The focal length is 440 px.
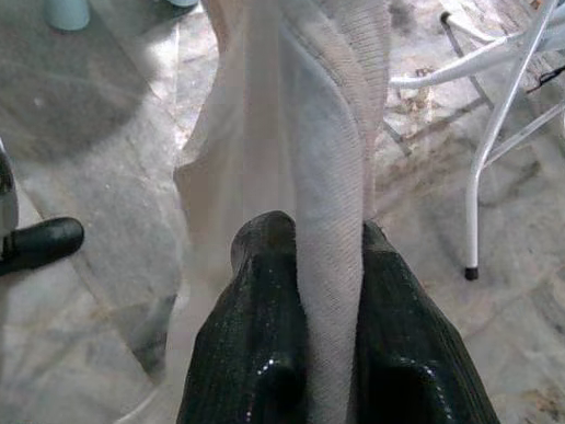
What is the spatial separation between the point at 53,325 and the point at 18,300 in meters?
0.07

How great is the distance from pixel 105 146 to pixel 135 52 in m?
0.23

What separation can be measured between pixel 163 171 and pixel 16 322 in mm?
342

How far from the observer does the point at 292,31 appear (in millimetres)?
67

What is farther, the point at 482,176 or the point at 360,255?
the point at 482,176

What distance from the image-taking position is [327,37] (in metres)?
0.07

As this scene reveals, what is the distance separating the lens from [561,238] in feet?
3.51

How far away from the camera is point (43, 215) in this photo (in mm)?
730

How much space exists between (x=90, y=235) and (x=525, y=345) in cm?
88.0

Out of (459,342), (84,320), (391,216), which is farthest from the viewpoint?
(391,216)

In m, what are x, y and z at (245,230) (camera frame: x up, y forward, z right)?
(-0.004, 0.086, -0.007)

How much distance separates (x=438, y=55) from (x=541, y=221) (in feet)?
1.62

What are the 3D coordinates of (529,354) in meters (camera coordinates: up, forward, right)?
(-0.295, 0.920, 0.511)

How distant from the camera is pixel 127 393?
0.68 m

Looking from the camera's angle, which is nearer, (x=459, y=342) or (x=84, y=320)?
(x=459, y=342)

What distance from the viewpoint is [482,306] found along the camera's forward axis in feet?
3.05

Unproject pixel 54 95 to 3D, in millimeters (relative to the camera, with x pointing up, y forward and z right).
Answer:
(213, 817, -420)

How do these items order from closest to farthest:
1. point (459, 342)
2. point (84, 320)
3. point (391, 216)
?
point (459, 342), point (84, 320), point (391, 216)

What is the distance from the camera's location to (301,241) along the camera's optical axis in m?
0.06

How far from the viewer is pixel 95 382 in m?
0.67

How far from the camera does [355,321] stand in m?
0.06

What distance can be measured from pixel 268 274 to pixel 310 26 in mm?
37
